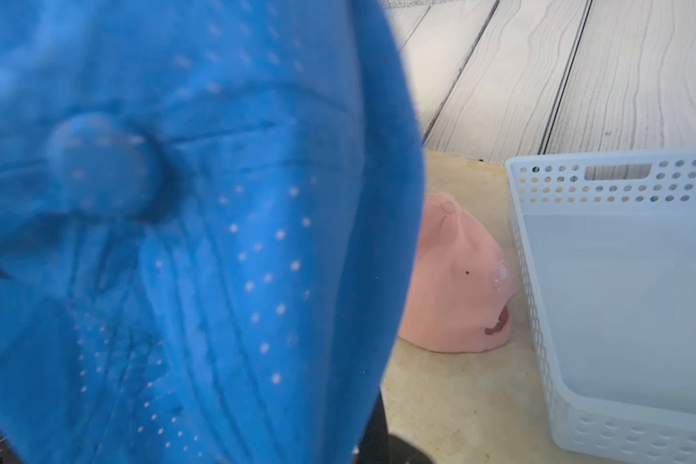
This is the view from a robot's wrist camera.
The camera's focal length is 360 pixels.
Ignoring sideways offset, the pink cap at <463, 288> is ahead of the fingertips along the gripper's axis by 22.3 cm.
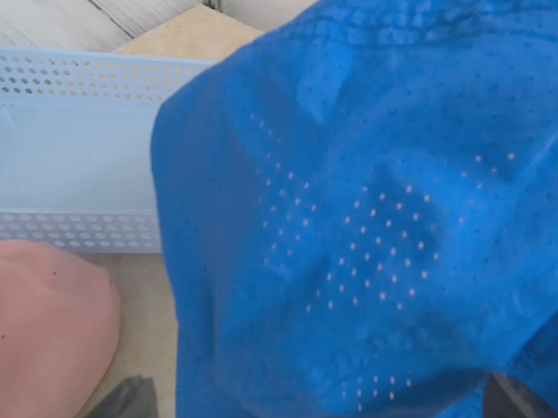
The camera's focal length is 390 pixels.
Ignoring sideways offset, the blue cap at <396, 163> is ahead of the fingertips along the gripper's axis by 1.4 cm.
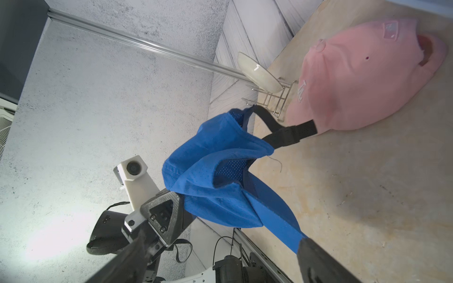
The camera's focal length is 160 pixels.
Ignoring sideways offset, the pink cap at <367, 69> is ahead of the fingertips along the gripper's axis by 18.2 cm.
